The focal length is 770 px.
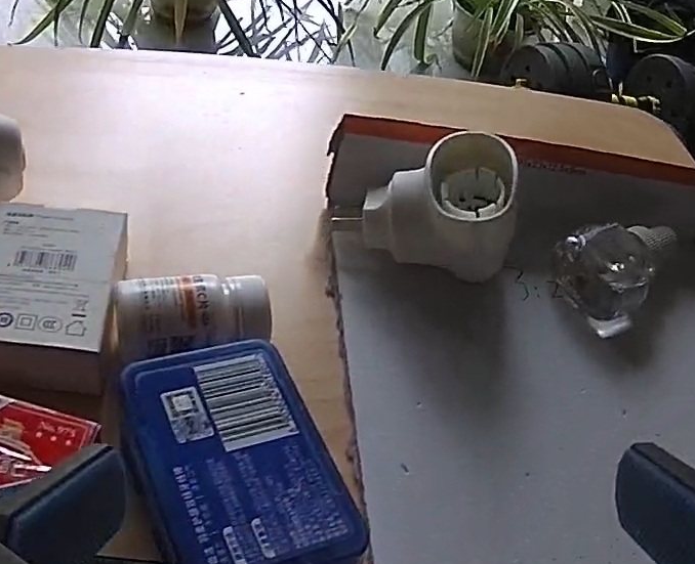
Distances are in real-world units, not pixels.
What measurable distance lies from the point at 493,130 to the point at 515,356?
0.182 meters

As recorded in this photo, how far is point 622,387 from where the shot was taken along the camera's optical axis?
1.051 feet

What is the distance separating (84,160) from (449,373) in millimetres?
203

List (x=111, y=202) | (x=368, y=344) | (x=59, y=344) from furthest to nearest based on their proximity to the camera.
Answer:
(x=111, y=202)
(x=368, y=344)
(x=59, y=344)

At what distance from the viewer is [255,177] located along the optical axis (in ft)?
1.225

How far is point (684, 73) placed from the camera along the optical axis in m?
1.103

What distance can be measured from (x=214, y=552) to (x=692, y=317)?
272mm

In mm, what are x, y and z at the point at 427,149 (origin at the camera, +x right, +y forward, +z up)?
(38, 354, 62)

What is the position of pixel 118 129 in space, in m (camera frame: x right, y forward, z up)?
(-0.119, 0.380, 0.079)

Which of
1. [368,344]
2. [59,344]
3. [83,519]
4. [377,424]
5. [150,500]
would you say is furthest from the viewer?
[368,344]

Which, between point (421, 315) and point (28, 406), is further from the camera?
point (421, 315)

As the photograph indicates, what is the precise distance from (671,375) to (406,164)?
160mm

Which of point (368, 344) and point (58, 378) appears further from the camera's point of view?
point (368, 344)

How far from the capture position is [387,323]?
1.050 ft

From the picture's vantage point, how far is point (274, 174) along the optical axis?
37.8 centimetres

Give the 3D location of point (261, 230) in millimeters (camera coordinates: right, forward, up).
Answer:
(-39, 347, 23)

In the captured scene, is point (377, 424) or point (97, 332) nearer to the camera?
point (97, 332)

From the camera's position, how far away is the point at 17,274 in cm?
26.6

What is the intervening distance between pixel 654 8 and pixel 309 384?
1.268m

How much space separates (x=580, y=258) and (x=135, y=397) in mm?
208

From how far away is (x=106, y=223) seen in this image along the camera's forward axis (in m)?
0.295

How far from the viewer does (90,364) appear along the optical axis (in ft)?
0.835

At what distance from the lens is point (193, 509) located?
213mm
